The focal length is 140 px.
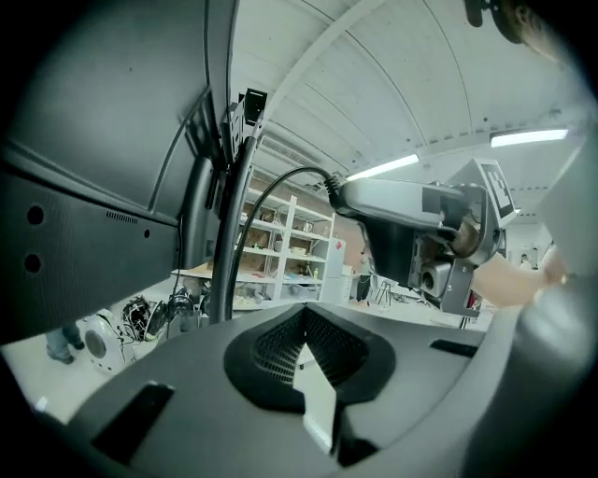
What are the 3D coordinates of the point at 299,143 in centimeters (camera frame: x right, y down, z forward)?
(-6.7, -162.9, 222.5)

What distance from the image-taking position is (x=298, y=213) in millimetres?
2811

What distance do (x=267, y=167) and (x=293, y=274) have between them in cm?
220.9

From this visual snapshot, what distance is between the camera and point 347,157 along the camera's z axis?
2393 mm

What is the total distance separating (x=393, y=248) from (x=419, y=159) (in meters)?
2.265

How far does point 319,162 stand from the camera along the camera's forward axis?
273.5 cm

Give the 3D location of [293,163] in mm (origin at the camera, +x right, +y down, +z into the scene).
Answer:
(-169, -1303, 2383)

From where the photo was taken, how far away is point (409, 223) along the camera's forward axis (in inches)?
3.67

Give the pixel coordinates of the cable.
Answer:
(259, 200)

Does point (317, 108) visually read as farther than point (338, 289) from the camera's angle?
No

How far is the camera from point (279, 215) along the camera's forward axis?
288.4cm

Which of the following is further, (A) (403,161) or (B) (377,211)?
(A) (403,161)

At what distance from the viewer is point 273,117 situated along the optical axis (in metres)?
1.720

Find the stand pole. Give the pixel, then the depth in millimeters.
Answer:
[234, 233], 460 millimeters

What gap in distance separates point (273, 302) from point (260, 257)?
1.016 metres

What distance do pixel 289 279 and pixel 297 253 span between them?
0.539 metres

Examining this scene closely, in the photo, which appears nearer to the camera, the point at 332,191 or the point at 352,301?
the point at 332,191

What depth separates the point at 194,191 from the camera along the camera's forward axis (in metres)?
0.317

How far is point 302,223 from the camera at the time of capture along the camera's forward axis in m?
3.301
